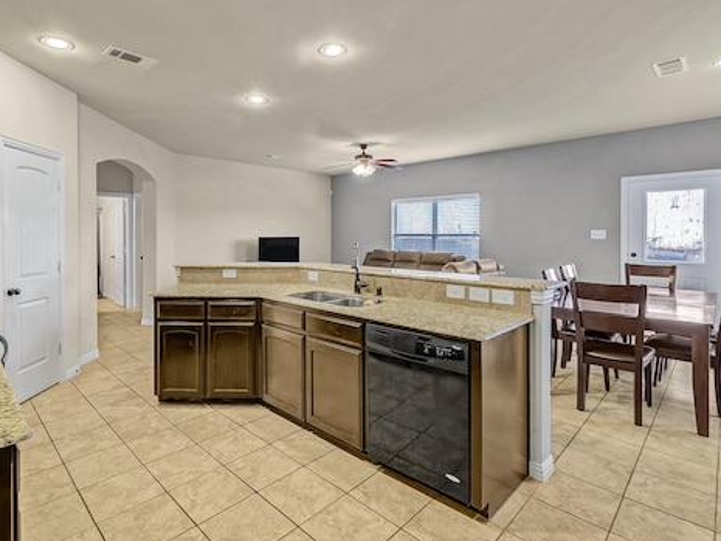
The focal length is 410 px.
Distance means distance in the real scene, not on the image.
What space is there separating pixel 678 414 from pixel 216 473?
3342 mm

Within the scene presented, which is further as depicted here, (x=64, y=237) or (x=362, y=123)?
(x=362, y=123)

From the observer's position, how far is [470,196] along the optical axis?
23.9 ft

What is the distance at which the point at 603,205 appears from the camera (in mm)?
5976

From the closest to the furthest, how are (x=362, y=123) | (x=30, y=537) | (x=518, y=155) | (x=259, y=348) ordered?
(x=30, y=537)
(x=259, y=348)
(x=362, y=123)
(x=518, y=155)

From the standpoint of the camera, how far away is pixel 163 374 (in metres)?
3.15

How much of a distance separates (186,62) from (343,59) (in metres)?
1.22

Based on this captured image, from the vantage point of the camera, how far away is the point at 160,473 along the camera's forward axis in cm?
232

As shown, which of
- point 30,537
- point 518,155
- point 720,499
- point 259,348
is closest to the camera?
point 30,537

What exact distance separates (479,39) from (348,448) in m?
2.82

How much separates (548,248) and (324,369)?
16.3 ft

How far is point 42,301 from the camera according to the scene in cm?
322

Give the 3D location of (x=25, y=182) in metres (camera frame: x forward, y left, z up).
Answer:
(2.95, 2.68, 0.71)

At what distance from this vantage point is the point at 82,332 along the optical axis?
4.00m

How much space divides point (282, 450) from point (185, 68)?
2929 millimetres

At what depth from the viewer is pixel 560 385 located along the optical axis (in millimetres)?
3966

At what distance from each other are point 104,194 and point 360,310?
18.1 ft

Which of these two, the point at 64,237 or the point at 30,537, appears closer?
the point at 30,537

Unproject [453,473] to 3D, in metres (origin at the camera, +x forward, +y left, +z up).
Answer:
(2.19, -0.44, -0.99)

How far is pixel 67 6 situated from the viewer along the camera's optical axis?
2103mm

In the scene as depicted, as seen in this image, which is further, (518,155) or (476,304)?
(518,155)

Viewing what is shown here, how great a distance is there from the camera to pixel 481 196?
7131mm

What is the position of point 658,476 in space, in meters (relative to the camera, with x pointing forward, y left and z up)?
(2.62, -1.63, -1.13)
